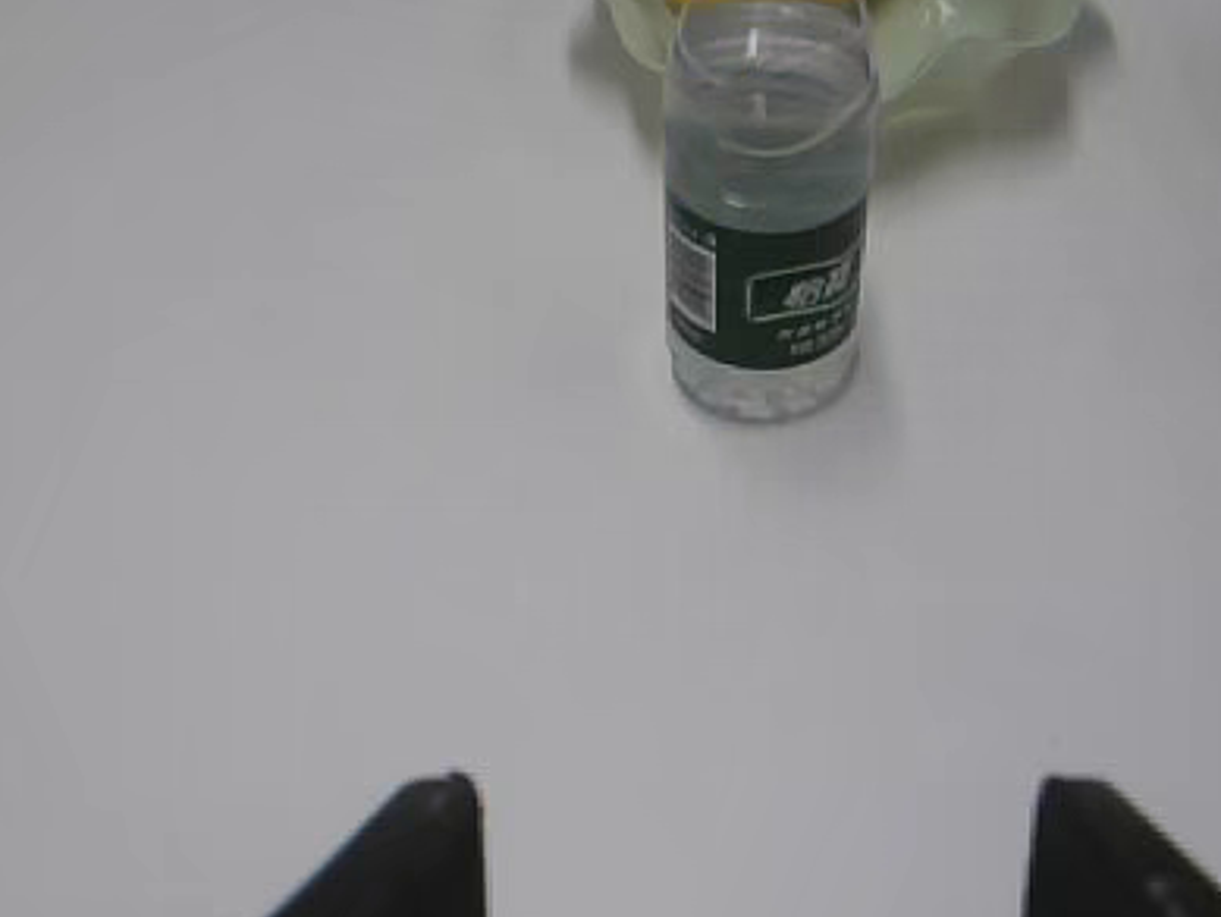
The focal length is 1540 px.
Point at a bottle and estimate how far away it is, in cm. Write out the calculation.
Pixel: (767, 67)
Endpoints: (666, 116), (874, 116)
Size in pixels = 874 − 666 = 208 px
Physical size ≈ 5.5 cm
Distance = focal length × physical size ÷ size in pixels = 1540 × 5.5 ÷ 208 = 40.7 cm
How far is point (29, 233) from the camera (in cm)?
53.6
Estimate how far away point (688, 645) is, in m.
0.421
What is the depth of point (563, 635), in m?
0.424
